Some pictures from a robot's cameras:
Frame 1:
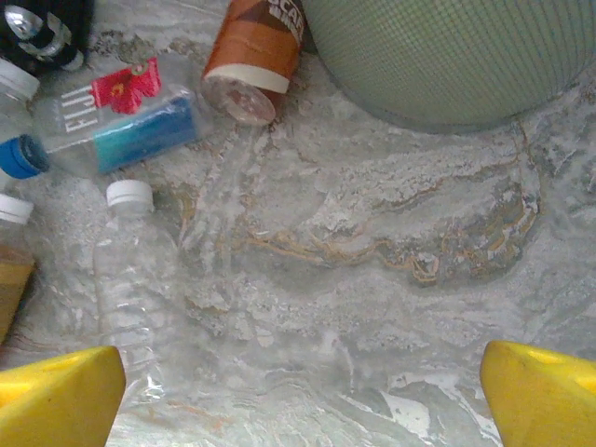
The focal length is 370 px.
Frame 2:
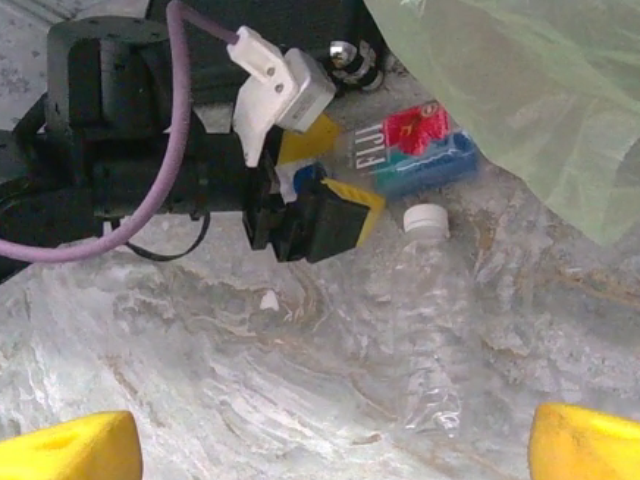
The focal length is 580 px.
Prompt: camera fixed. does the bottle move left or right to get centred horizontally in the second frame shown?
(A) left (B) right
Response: A

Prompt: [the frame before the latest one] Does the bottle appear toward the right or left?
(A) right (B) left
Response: B

